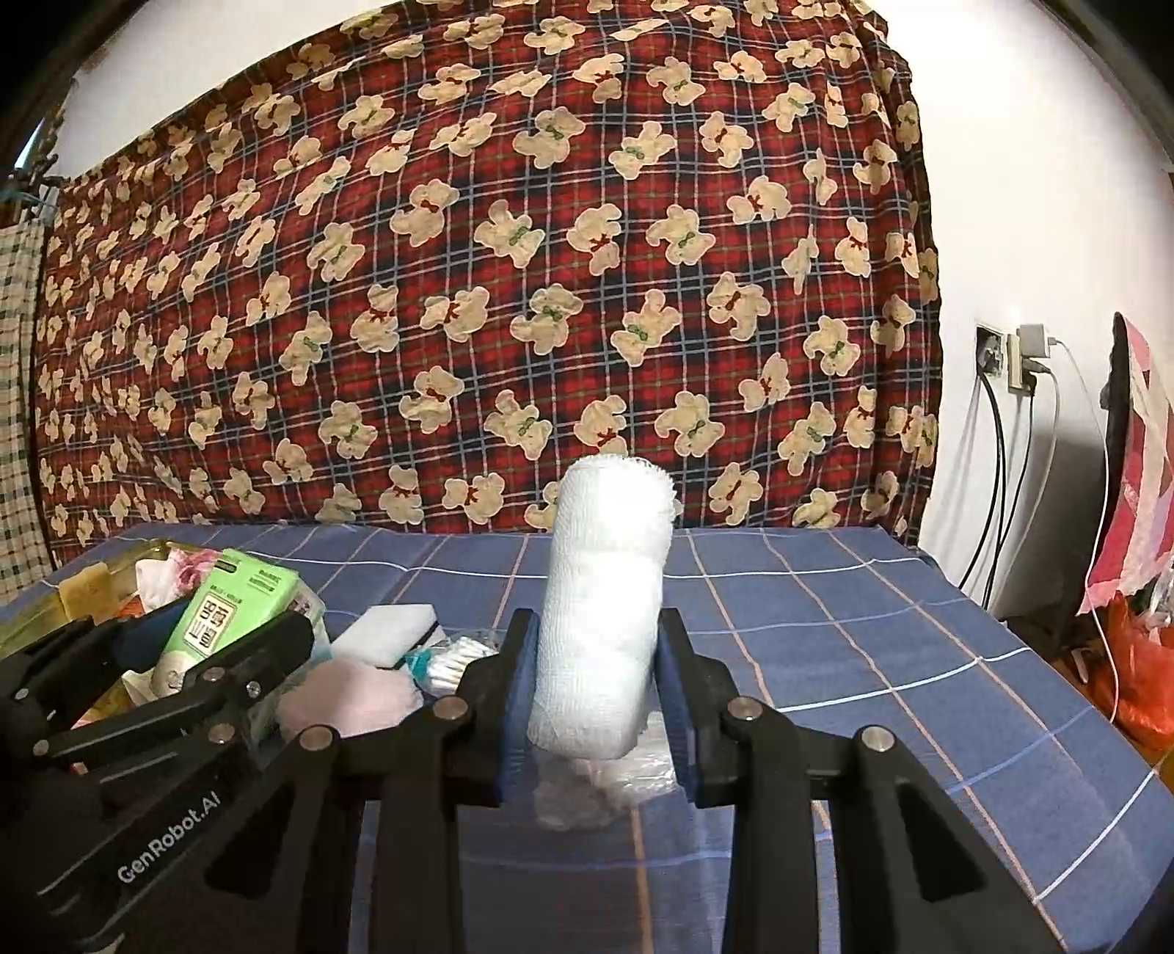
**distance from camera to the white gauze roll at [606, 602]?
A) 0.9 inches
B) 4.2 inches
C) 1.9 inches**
B)

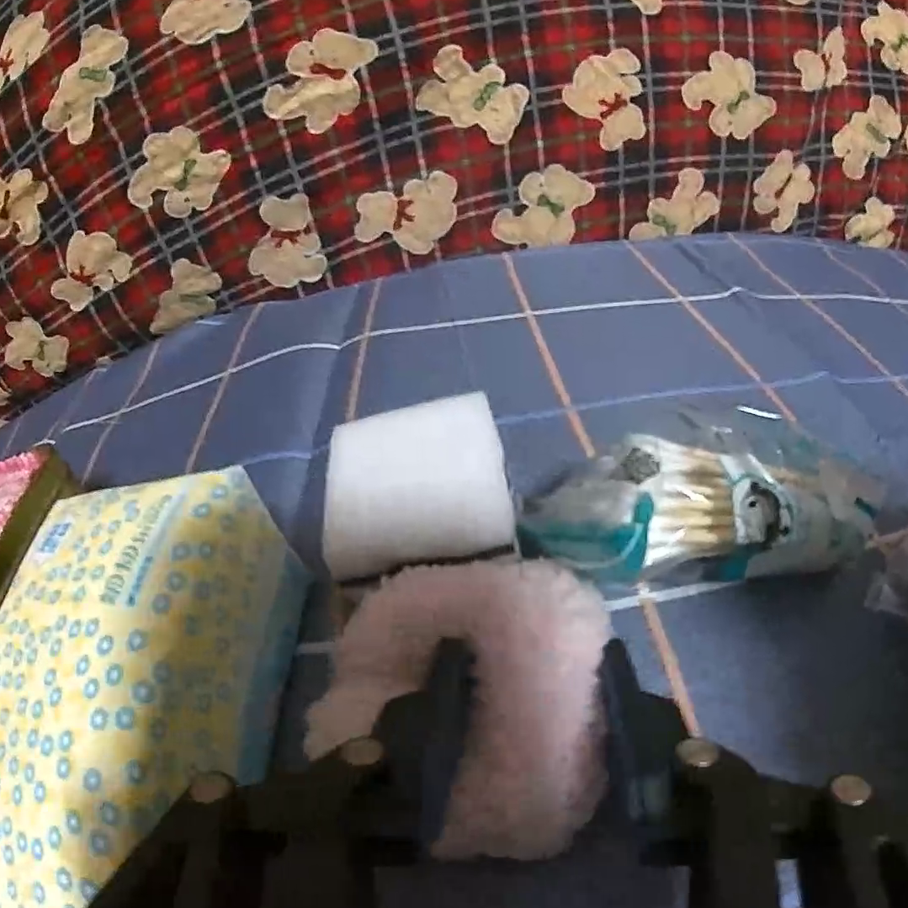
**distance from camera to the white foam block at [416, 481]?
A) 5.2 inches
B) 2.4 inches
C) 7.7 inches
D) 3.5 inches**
A)

